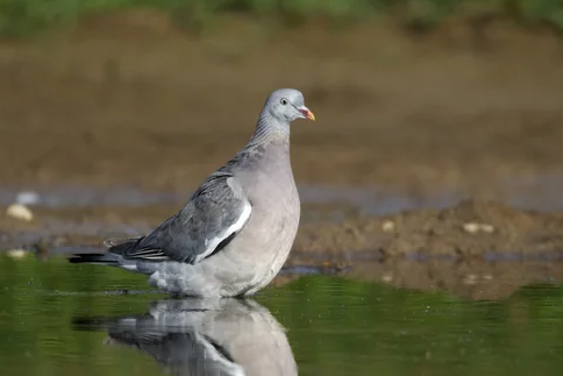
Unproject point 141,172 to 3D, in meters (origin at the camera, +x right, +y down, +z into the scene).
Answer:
(-1.14, -0.12, 14.57)

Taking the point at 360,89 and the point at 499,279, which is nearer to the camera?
the point at 499,279

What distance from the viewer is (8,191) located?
554 inches

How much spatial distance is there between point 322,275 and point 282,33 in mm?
7562

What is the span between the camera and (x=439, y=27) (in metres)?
17.4

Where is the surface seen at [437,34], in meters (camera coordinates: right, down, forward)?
(1.52, -1.50, 17.41)

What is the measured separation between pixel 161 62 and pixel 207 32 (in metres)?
0.57

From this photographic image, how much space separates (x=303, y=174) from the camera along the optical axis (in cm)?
1466

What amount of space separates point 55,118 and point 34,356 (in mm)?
8964

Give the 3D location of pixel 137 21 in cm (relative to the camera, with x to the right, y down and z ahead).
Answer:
(-138, -159, 1714)

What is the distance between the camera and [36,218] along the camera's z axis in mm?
12462

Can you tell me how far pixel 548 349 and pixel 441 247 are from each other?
3622 millimetres

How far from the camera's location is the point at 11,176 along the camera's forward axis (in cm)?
1440

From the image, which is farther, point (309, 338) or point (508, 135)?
point (508, 135)

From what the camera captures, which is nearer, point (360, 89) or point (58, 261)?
point (58, 261)

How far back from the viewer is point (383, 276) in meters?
9.86

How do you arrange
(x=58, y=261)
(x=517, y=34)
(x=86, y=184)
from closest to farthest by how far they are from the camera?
(x=58, y=261) → (x=86, y=184) → (x=517, y=34)

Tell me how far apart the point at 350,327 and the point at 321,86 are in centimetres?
884

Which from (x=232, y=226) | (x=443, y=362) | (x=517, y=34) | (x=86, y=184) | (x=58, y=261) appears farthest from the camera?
(x=517, y=34)

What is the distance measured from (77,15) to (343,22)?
102 inches

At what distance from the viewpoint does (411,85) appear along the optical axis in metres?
16.7

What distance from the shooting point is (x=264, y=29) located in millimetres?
17177

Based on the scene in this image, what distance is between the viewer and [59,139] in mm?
15426
